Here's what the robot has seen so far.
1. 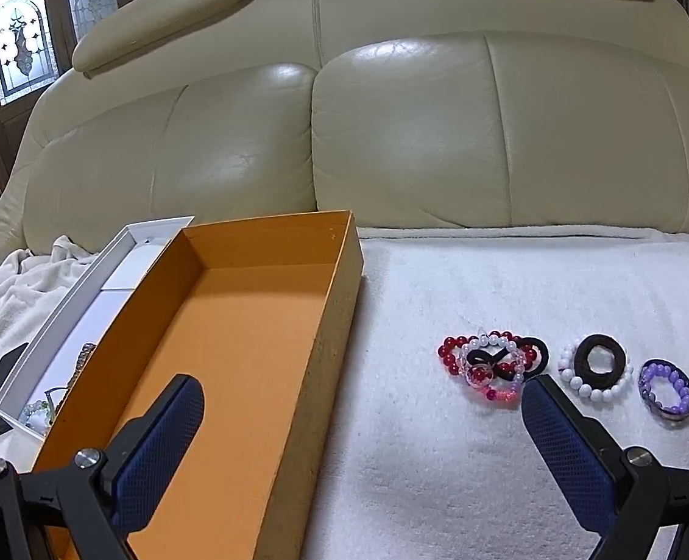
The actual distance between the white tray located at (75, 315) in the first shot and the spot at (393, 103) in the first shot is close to 19.0 in.
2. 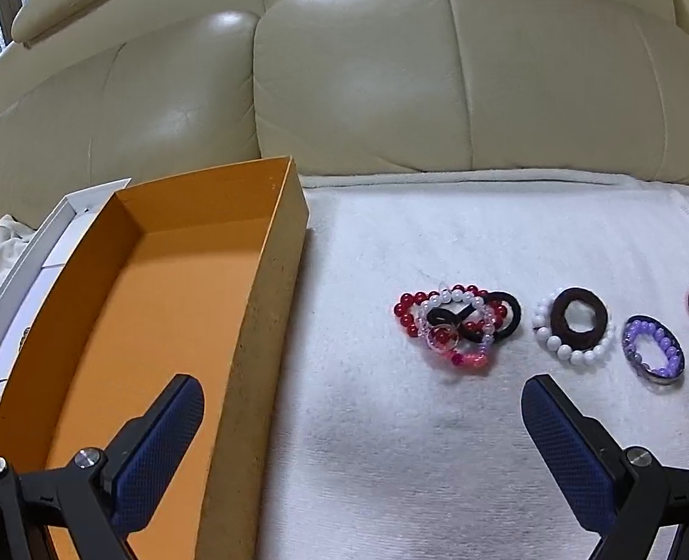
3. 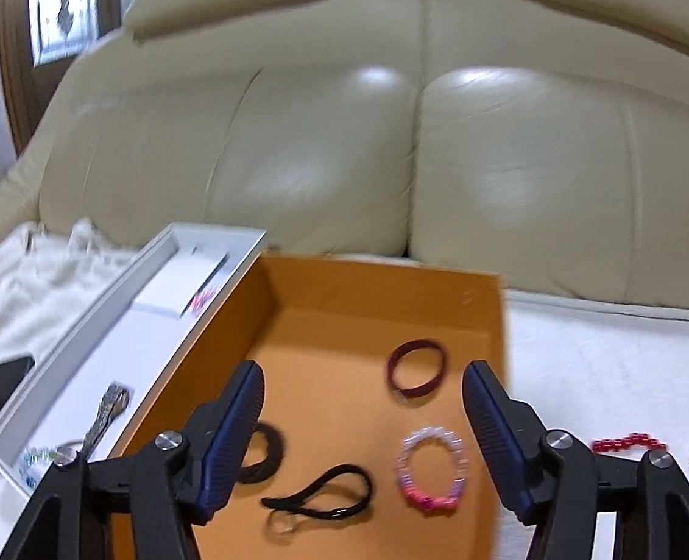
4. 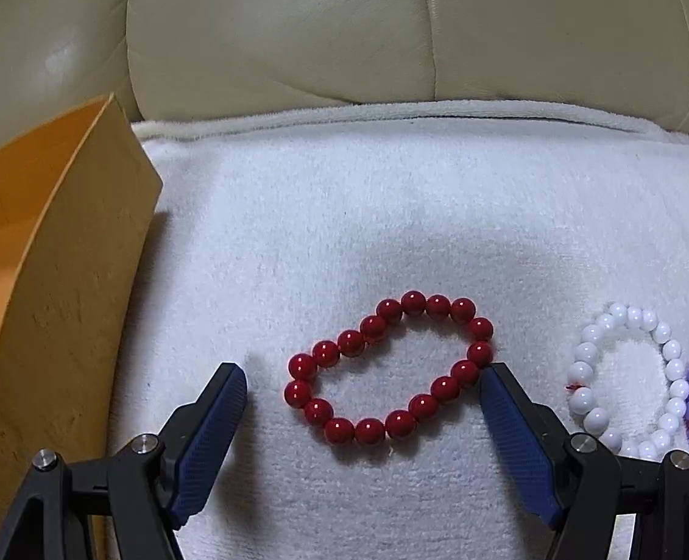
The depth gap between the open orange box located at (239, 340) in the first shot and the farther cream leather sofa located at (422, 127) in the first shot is 3.4 in.
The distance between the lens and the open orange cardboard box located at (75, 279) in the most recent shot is 4.3 in.
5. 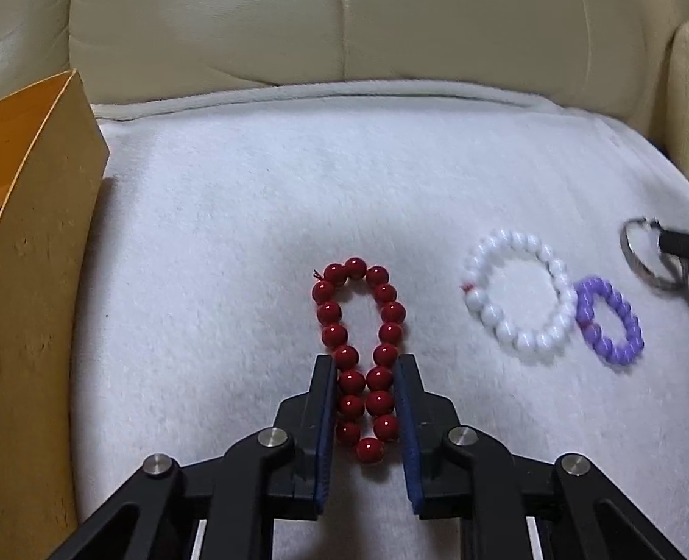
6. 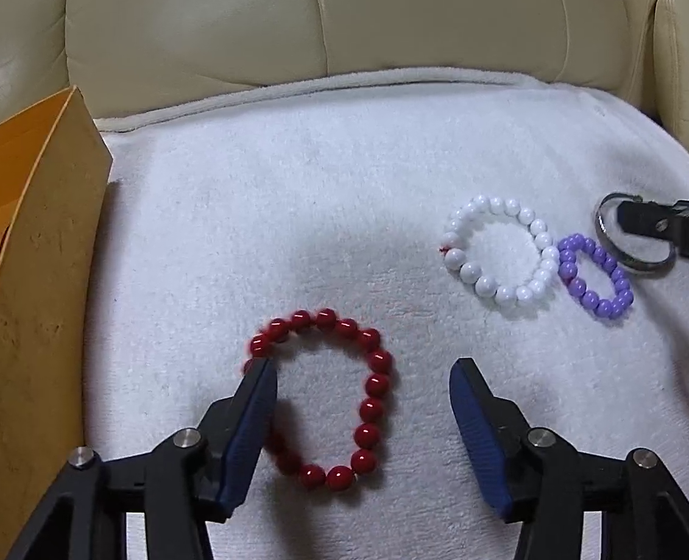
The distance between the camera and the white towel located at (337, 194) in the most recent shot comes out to 7.5 in.
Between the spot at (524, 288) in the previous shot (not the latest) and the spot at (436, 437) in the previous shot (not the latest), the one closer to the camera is the spot at (436, 437) in the previous shot (not the latest).
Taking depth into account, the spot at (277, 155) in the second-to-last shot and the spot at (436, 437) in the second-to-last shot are 7.0 in apart.
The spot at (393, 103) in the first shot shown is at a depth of 16.5 in.
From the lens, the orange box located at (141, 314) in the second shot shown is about 11.1 in away.
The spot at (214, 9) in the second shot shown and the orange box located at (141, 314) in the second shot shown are 18.5 in apart.
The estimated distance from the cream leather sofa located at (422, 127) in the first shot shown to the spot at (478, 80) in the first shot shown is 3.7 in.
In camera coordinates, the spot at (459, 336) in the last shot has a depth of 5.7 in.
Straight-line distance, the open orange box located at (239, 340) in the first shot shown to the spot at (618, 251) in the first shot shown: 15.9 in.
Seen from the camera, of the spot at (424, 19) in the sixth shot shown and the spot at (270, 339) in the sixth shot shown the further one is the spot at (424, 19) in the sixth shot shown.
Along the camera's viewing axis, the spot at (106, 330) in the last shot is 5.7 in out.
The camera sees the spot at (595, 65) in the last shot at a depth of 12.8 in.
